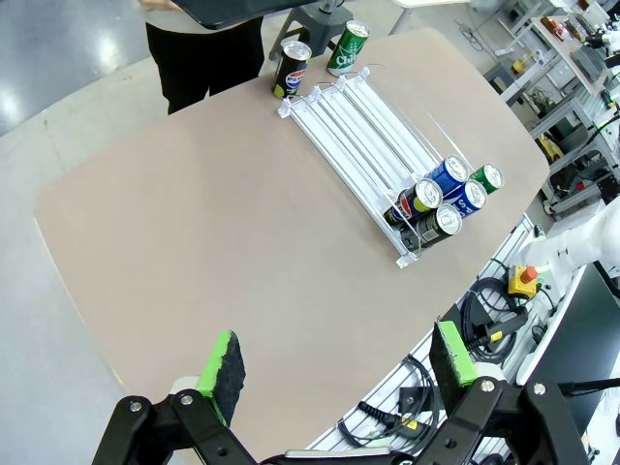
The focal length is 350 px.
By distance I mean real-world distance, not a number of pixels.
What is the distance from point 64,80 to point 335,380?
6.432 ft

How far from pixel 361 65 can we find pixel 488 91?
451mm

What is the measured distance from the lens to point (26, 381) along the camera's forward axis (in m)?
0.976

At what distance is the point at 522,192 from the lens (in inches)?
31.79

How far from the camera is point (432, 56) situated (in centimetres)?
87.7

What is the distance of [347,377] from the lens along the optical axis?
53.3 cm

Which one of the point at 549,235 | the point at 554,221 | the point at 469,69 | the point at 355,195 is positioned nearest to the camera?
the point at 355,195

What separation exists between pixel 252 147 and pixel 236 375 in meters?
0.528

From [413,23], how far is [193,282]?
288.2 centimetres

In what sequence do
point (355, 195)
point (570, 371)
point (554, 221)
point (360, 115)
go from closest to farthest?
point (355, 195)
point (360, 115)
point (570, 371)
point (554, 221)

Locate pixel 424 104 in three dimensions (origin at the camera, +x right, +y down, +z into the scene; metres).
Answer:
(0.283, -0.325, 0.787)

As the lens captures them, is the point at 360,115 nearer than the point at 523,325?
Yes

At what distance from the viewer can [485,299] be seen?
32.97 inches

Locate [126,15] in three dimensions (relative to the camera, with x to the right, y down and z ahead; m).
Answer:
(-1.148, -1.385, 1.674)

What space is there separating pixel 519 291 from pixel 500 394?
0.878 meters

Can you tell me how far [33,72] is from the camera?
4.539 ft

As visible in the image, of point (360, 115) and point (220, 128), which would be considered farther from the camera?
point (360, 115)

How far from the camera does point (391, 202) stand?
64.3 centimetres

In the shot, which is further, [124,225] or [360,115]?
[360,115]

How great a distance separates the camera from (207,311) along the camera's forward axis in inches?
19.81

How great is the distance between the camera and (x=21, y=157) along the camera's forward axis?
49.02 inches

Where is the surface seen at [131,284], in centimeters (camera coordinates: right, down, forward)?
(-26.9, 7.2, 48.0)

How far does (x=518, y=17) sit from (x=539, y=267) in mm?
4227
